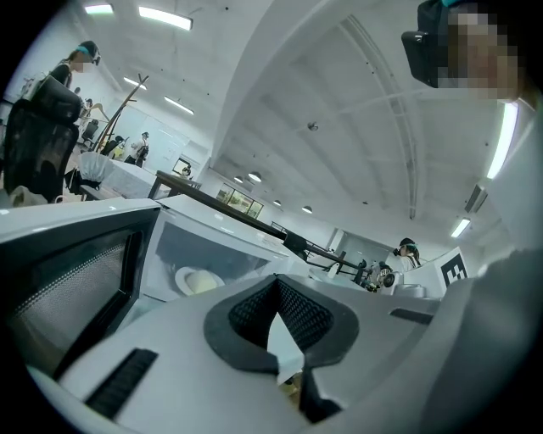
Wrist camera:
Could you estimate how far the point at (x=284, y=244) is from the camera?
116 centimeters.
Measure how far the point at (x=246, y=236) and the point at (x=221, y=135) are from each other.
288 centimeters.
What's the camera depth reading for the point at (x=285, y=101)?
228 centimeters.
